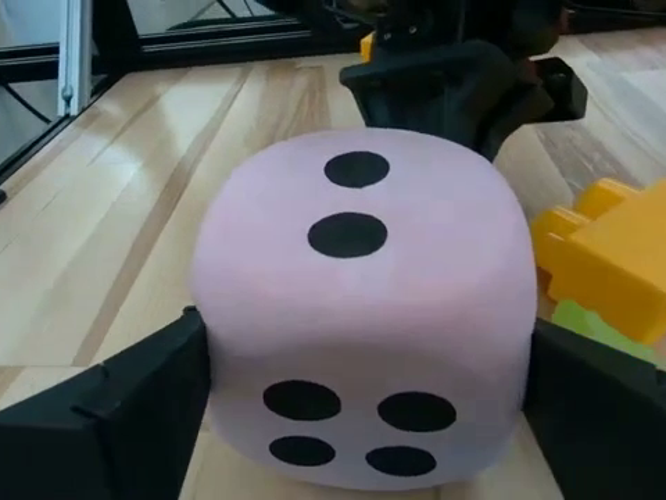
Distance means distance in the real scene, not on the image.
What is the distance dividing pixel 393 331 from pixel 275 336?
2.2 cm

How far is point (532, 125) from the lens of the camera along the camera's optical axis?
302 mm

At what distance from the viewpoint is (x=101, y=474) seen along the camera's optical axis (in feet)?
0.195

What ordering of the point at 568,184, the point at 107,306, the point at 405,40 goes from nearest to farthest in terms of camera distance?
the point at 405,40 < the point at 107,306 < the point at 568,184

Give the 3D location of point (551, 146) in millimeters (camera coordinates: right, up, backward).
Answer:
(133, 63, -279)

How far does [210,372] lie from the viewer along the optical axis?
0.097 metres

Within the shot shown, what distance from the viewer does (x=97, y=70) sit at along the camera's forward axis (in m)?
0.460

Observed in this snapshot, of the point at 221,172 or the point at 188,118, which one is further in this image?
the point at 188,118

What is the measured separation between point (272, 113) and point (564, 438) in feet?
1.054

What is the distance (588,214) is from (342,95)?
23.5cm

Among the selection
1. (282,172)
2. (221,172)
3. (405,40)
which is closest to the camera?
(282,172)

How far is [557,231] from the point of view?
0.586 ft

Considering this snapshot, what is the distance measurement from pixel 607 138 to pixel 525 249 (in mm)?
239

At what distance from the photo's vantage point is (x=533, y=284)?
0.300ft

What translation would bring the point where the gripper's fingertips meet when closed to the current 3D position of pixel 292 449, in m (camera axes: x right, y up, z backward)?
(-0.018, -0.029, 0.000)

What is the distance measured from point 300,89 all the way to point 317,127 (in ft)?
0.260

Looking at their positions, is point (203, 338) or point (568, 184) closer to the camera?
point (203, 338)

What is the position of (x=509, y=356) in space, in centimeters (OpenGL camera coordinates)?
(3.3, -2.0, -8.6)

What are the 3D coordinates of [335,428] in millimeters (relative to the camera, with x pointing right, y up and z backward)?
(0, -40, -100)

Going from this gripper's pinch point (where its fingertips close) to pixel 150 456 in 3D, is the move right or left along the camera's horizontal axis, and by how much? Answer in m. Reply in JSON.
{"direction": "left", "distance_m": 0.037}

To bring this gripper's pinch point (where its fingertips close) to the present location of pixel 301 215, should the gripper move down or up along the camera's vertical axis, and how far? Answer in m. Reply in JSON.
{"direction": "up", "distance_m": 0.026}

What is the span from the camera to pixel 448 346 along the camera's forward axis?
0.268ft

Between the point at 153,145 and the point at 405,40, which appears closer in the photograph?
the point at 405,40

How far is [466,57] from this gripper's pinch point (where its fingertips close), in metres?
0.095

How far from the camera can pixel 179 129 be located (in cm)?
35.1

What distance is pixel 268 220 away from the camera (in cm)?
9.5

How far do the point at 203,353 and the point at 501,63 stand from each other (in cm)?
13.2
